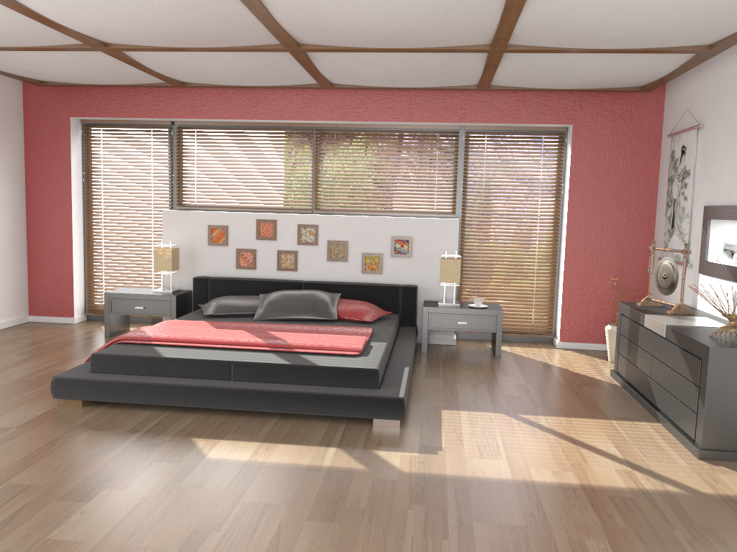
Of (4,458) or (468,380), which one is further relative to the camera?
(468,380)

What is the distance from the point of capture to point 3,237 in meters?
6.22

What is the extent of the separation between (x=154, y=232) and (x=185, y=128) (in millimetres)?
1130

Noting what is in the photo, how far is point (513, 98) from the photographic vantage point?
19.4 ft

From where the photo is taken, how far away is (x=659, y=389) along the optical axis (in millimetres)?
4056

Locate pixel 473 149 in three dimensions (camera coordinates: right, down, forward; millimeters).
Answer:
(1030, -1241, 6236)

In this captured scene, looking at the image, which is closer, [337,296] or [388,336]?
[388,336]

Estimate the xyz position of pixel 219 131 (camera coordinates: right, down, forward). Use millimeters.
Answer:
(-1505, -1455, 6434)

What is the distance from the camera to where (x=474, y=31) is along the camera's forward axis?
3.83m

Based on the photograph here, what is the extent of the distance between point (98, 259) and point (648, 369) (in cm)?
535

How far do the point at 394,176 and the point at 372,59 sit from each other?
1841 millimetres

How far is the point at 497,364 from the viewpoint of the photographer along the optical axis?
5395mm

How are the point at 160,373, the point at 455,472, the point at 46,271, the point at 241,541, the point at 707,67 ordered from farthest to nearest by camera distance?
the point at 46,271
the point at 707,67
the point at 160,373
the point at 455,472
the point at 241,541

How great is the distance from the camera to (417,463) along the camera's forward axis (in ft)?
10.6

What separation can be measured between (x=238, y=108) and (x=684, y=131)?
157 inches

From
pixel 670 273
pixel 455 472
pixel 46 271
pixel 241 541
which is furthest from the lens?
pixel 46 271

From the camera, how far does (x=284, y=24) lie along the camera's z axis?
12.6ft

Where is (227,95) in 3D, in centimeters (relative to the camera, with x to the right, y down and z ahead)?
(-137, -175, 620)

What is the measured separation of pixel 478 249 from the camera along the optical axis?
6.27 m

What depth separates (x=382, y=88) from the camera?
5.75m

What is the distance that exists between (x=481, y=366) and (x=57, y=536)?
11.7ft

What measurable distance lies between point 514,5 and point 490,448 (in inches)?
93.1
